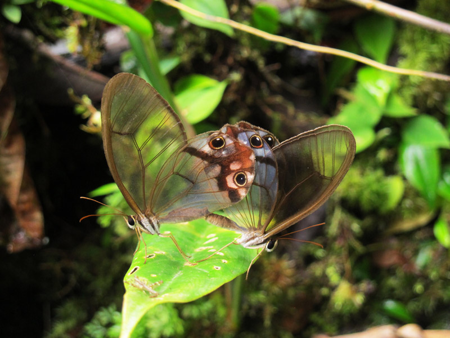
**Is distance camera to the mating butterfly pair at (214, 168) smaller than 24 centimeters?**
yes

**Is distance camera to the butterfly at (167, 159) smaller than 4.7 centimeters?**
no

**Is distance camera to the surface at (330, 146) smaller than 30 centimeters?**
yes

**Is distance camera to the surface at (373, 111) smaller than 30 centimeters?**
yes

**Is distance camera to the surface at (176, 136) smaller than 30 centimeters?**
yes

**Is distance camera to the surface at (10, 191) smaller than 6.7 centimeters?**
no

